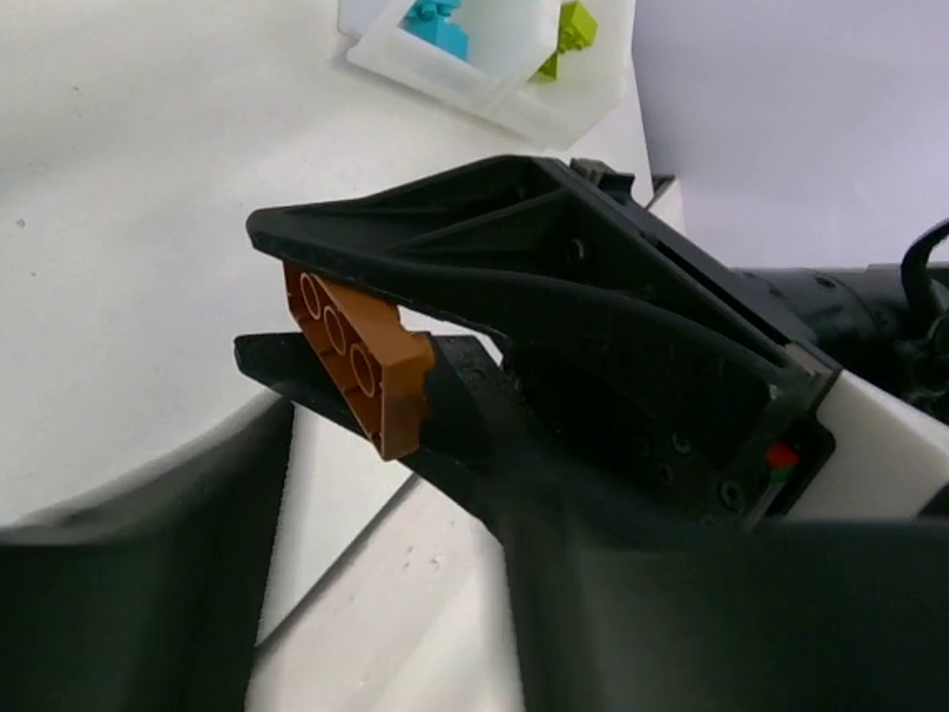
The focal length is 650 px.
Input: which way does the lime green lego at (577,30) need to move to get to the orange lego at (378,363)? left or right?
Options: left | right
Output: left
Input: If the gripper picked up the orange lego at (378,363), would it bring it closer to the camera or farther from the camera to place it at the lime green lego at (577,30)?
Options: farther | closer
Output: farther
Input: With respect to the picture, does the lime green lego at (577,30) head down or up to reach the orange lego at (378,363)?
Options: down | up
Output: down
